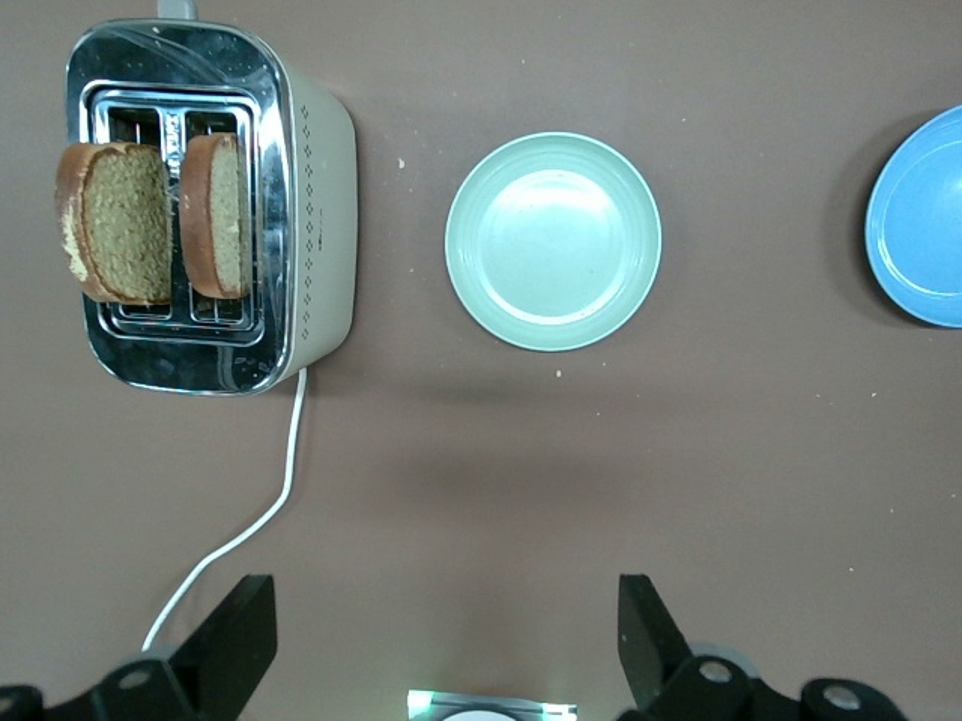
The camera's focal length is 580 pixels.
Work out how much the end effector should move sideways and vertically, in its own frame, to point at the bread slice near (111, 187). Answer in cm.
22.6 cm left, 15.8 cm up.
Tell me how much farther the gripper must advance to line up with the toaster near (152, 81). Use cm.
22.7 cm.
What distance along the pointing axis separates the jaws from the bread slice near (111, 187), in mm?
214 mm.
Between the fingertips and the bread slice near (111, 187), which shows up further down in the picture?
The fingertips.
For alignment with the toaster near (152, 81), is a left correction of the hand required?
Yes.
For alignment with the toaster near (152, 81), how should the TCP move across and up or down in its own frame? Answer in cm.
20.4 cm left, 22.7 cm up.
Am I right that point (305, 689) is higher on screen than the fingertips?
No.
